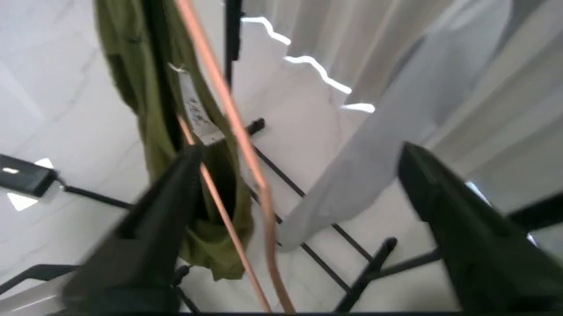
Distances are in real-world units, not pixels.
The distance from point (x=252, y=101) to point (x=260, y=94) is 6.0cm.
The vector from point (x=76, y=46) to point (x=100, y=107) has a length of 40.9cm.
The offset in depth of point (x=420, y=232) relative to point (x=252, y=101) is -21.0cm.
